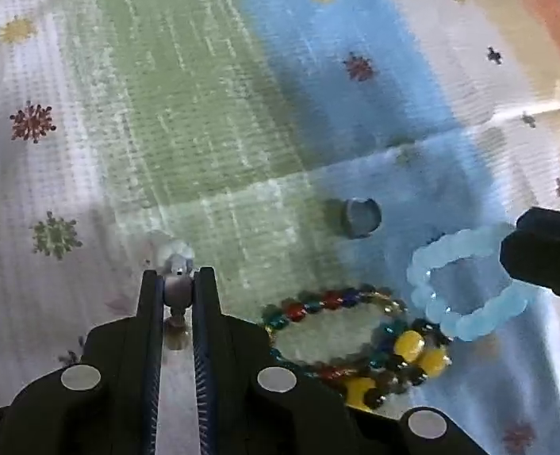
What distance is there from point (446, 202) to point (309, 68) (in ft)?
0.36

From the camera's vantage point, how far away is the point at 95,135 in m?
0.21

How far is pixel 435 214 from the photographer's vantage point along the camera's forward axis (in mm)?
264

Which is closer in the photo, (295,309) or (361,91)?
(295,309)

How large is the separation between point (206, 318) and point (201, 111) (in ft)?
0.52

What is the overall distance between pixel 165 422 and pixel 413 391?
118 millimetres

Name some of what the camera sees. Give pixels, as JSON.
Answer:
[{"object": "multicoloured bead bracelet", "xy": [343, 339]}, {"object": "light-blue bead bracelet", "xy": [466, 292]}, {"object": "small ring", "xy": [358, 216]}]

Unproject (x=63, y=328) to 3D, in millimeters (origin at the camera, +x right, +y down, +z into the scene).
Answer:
(-84, 42, 179)

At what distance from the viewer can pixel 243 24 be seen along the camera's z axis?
0.880 feet

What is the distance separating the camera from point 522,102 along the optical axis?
13.22 inches

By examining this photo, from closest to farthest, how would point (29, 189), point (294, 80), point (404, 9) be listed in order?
1. point (29, 189)
2. point (294, 80)
3. point (404, 9)

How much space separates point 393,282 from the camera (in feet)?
0.79

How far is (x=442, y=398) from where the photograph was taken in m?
0.23

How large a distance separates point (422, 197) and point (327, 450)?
214 millimetres

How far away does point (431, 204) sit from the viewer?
0.27 metres

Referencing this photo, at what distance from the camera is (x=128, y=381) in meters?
0.08

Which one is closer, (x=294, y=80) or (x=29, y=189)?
(x=29, y=189)

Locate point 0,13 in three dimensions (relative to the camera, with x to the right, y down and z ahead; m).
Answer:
(-0.151, -0.117, 0.217)
